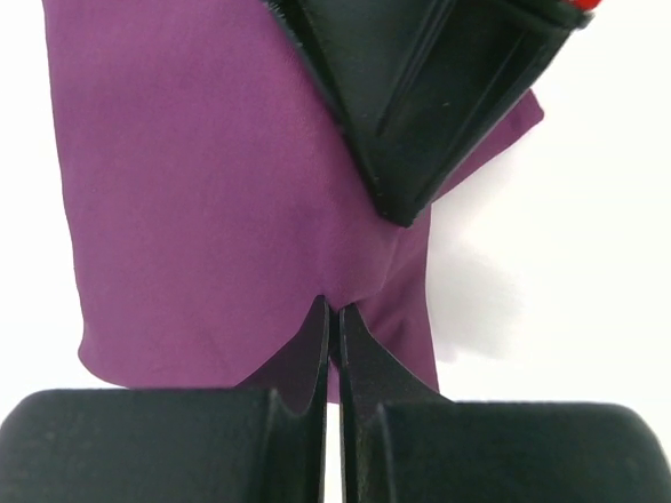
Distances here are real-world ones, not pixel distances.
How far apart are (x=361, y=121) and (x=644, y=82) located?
0.115m

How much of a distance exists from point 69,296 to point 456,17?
34.6 cm

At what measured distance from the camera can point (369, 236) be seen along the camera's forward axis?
144 mm

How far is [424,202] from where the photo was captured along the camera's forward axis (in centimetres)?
14.0

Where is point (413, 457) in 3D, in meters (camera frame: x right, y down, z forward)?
(0.005, 0.014, 0.031)

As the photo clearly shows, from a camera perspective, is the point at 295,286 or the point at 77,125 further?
the point at 77,125

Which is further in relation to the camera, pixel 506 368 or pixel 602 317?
pixel 506 368

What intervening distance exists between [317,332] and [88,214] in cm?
17.8

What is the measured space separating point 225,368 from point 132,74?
0.140m

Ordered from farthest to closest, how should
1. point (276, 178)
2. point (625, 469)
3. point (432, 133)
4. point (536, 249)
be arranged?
point (536, 249) > point (276, 178) > point (432, 133) > point (625, 469)

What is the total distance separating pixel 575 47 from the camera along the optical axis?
16.9 cm

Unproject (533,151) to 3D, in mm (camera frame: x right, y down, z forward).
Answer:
(81, -41, 181)

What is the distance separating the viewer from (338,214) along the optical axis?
141mm

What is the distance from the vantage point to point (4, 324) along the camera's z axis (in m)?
0.387

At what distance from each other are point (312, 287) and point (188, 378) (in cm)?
9.8

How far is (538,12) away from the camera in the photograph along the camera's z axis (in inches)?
3.24

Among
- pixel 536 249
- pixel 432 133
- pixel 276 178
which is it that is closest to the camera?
pixel 432 133

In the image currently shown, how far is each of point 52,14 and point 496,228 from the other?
238mm

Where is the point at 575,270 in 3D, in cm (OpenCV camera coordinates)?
(9.9, 0.8, 18.1)

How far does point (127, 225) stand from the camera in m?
0.224

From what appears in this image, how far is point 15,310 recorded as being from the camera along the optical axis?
1.234ft

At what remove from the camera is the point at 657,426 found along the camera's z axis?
17.7cm
